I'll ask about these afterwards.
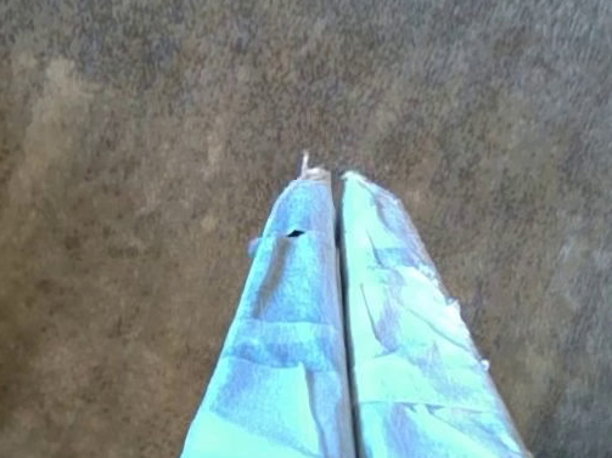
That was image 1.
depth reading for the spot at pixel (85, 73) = 57 cm.
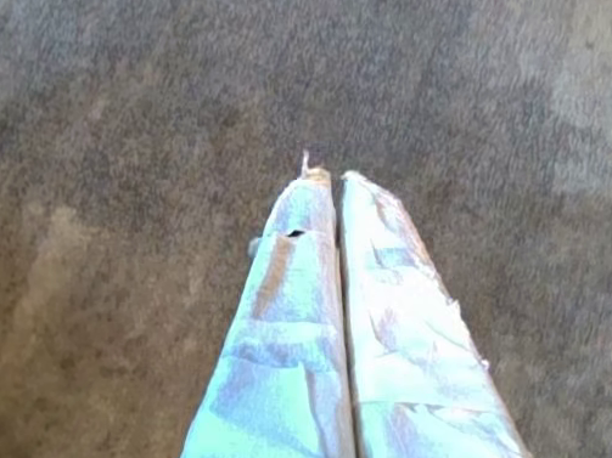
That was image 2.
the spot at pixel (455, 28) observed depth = 78 cm.
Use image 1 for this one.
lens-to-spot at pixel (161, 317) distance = 57 cm.
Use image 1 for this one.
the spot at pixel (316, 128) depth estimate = 59 cm.
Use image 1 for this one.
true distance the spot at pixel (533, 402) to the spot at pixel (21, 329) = 39 cm.
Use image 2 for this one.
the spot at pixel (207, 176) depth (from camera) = 70 cm.
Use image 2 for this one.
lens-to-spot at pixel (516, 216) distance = 73 cm.
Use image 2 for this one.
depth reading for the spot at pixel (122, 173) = 69 cm.
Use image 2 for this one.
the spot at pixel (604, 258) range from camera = 74 cm.
